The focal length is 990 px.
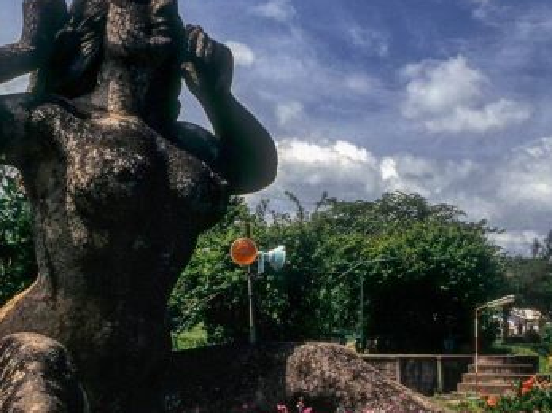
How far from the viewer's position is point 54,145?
5.36 meters

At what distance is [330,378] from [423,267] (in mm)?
34793

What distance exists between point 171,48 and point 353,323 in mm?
34491

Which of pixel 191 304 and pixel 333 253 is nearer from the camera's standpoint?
pixel 191 304

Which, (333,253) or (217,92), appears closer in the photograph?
(217,92)

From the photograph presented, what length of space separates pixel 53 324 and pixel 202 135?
5.29ft

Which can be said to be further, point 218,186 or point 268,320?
point 268,320

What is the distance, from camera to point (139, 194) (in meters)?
5.35

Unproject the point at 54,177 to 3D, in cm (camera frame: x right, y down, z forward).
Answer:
(-120, -16, 538)

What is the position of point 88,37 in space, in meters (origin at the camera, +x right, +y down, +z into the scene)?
(-1.11, -1.00, 5.85)

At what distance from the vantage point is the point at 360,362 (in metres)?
5.64

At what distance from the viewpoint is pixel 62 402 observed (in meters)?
4.61

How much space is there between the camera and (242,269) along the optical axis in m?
27.7

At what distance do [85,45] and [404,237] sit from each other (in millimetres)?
36423

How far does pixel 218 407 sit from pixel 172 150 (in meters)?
1.51

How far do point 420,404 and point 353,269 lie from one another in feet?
106

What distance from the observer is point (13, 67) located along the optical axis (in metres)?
5.36

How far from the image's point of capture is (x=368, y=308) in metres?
41.0

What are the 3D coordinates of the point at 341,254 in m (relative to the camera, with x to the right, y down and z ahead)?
(2.63, 1.96, 39.68)

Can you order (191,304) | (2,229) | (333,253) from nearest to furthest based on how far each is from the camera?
(2,229) → (191,304) → (333,253)

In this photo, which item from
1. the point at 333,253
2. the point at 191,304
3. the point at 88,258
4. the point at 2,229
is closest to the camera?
the point at 88,258

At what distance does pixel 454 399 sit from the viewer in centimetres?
2076

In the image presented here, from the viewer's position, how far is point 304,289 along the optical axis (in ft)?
97.5
